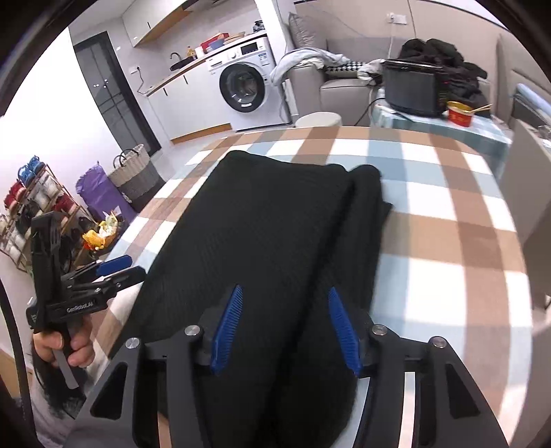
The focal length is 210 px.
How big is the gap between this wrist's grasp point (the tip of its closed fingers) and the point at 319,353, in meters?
0.063

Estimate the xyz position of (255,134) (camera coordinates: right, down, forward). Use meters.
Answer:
(-0.072, -0.279, 0.524)

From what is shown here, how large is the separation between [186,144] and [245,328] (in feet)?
9.155

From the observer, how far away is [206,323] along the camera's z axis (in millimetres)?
81

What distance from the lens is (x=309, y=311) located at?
17.3cm

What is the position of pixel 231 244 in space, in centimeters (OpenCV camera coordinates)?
(-6.1, 0.9, 24.8)

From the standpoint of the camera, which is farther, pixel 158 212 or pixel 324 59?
pixel 324 59

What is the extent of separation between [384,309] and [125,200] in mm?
1732

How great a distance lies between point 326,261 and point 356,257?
0.029 metres

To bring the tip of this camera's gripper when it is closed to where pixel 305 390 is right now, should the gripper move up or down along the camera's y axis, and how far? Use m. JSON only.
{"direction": "down", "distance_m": 0.079}

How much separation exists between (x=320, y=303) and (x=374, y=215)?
11.4 cm

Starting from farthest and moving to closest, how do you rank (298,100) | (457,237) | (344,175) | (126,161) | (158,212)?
(298,100) → (126,161) → (158,212) → (344,175) → (457,237)

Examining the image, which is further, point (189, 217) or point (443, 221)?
point (189, 217)

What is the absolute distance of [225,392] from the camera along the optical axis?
0.441 ft

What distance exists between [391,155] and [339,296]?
318mm

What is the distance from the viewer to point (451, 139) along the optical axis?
0.313 metres

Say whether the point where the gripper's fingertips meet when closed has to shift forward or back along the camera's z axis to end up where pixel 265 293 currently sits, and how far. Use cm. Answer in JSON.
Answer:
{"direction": "forward", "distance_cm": 6.4}

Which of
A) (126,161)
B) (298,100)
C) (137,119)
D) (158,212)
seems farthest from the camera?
(137,119)

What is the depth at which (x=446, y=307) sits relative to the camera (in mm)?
140

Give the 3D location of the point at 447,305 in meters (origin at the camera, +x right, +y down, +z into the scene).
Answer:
(0.150, 0.062, 0.141)

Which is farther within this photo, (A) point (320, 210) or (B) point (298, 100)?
(B) point (298, 100)

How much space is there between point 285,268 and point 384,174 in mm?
210

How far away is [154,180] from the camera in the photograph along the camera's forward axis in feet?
4.422

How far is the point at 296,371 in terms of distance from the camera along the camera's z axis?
5.56 inches

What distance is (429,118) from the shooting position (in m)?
0.580

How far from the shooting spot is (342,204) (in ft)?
0.777

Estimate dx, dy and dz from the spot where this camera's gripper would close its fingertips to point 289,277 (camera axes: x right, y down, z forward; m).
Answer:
(0.006, 0.001, 0.067)
